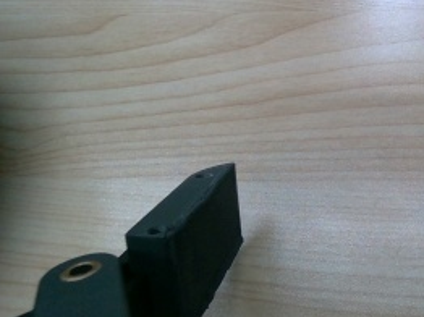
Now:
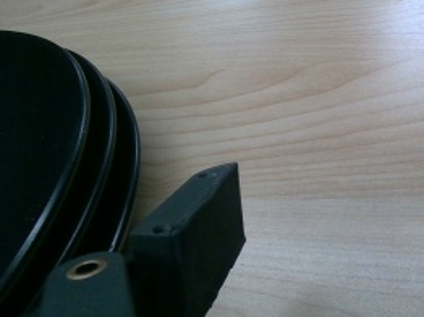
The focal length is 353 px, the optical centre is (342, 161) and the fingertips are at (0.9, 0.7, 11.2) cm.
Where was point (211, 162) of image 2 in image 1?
[94, 130]
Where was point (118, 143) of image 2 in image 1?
out of view
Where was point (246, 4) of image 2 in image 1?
out of view
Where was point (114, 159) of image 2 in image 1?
out of view
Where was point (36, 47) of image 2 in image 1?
out of view
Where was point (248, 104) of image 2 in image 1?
[150, 58]
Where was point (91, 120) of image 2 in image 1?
out of view
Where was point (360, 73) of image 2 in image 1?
[290, 26]
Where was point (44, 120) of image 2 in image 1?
out of view
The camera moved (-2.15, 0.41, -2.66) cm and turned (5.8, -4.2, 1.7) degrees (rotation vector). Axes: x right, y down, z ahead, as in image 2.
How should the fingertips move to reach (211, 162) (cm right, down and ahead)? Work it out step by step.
Same point in image 1: (94, 130)
Lens distortion: small
With the camera's turn undone = (94, 130) rotated by (-5.8, 4.2, -1.7) degrees = (131, 173)
Shift in x = 131 − 211 = -80 px
Pixels from centre = 131 − 342 = -211 px
Depth = (focal length × move right − pixels from centre × move ahead) ÷ shift = (353 × (-2.15) − (-211) × (-2.66)) ÷ (-80) = (-758.95 − 561.26) ÷ (-80) = -1320.21 ÷ (-80) = 16.5 cm
Right of the camera = (x − centre x) × depth ÷ focal length = (211 − 342) × 16.5 ÷ 353 = -6.1 cm
Down from the camera = (y − centre y) × depth ÷ focal length = (162 − 161) × 16.5 ÷ 353 = 0.0 cm
From the fingertips = (right, down, depth) − fingertips = (-6.1, 0.0, 16.5) − (0.9, 0.7, 11.2) = (-7.0, -0.7, 5.3) cm
Between the fingers? no
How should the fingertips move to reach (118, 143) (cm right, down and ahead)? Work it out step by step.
Same point in image 1: out of view, so can't triangulate
Depth ≈ 13.5 cm
Right of the camera = (x − centre x) × depth ÷ focal length = (118 − 342) × 13.5 ÷ 353 = -8.6 cm
Down from the camera = (y − centre y) × depth ÷ focal length = (143 − 161) × 13.5 ÷ 353 = -0.7 cm
From the fingertips = (right, down, depth) − fingertips = (-8.6, -0.7, 13.5) − (0.9, 0.7, 11.2) = (-9.5, -1.4, 2.3) cm
Between the fingers? no
